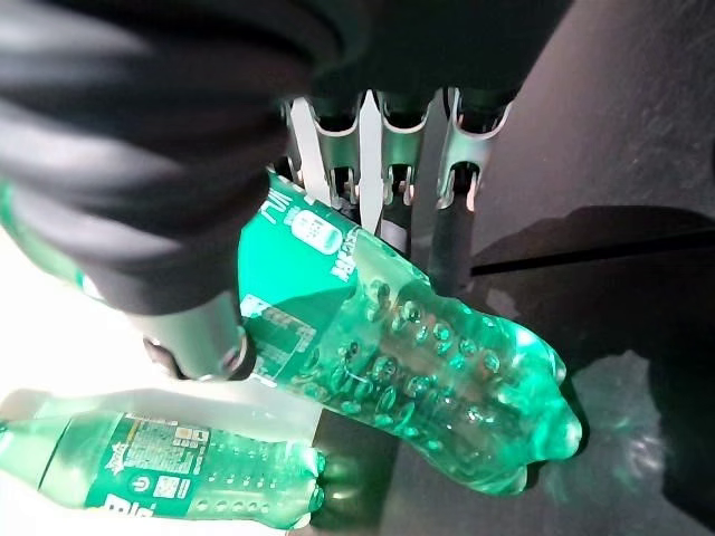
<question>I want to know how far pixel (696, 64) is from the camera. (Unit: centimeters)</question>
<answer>12.5</answer>
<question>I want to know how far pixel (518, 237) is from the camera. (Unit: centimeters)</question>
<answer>16.6</answer>
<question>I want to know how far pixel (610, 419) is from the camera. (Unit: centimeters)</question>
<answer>11.3</answer>
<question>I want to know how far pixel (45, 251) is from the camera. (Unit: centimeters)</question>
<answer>8.0</answer>
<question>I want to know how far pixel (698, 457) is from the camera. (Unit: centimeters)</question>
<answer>9.2</answer>
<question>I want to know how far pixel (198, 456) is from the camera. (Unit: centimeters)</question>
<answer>22.6</answer>
